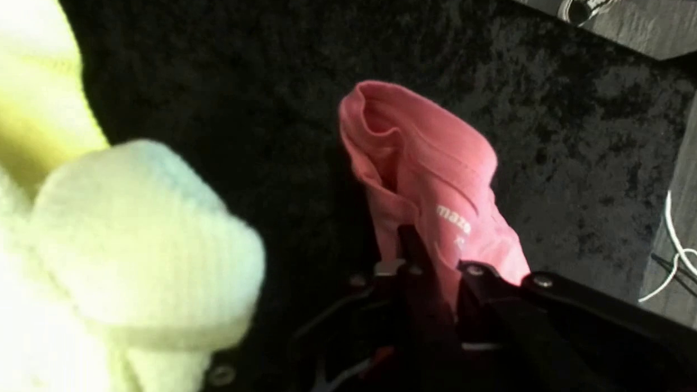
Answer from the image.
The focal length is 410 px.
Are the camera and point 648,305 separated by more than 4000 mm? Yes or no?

No.

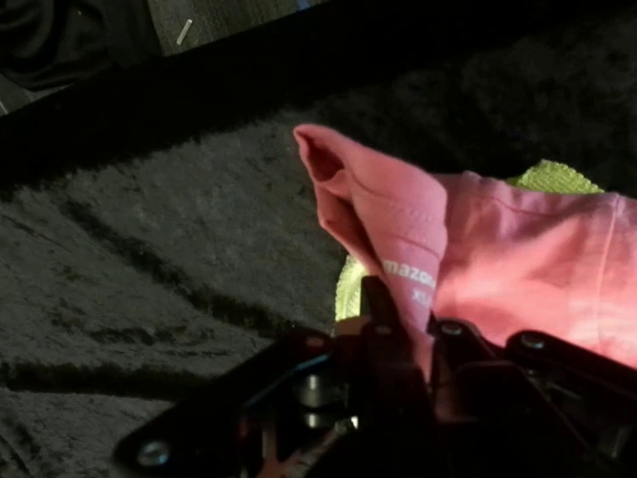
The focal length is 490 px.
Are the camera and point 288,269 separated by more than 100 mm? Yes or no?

Yes.

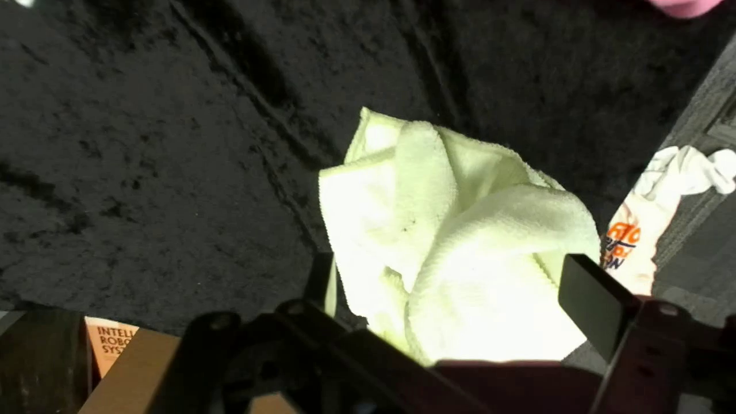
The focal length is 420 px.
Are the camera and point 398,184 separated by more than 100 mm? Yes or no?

Yes.

